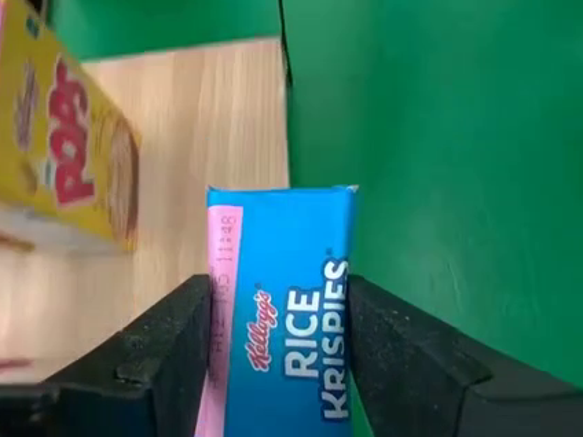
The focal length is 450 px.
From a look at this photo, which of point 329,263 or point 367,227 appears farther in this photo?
point 367,227

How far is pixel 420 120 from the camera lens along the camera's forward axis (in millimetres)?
291

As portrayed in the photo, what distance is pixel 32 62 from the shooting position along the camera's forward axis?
0.149 m

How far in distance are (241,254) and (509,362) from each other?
59 millimetres

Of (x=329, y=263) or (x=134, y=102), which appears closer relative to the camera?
(x=329, y=263)

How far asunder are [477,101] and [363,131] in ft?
0.236

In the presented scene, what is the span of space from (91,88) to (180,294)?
143 mm

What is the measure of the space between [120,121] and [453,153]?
0.646ft

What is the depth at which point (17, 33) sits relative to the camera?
141 mm

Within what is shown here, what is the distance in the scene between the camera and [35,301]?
232 mm

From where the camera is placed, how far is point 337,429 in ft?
0.305

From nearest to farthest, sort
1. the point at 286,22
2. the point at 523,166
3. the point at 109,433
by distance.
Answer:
the point at 109,433, the point at 523,166, the point at 286,22

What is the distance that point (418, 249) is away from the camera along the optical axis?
0.893ft

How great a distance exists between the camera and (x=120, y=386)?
0.055m

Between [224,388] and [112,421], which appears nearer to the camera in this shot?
[112,421]

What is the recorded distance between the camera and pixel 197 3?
32.3 centimetres

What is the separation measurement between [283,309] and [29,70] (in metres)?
0.126

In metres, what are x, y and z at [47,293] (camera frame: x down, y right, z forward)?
(0.042, -0.136, 0.233)

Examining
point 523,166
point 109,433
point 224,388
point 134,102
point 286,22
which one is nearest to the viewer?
point 109,433

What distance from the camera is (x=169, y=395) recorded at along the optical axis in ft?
0.212

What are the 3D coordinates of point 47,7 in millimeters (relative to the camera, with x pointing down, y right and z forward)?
(-170, -195, 332)

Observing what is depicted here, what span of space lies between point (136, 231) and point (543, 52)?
27.2cm

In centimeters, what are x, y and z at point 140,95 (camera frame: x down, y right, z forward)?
(-7.4, -9.1, 25.8)
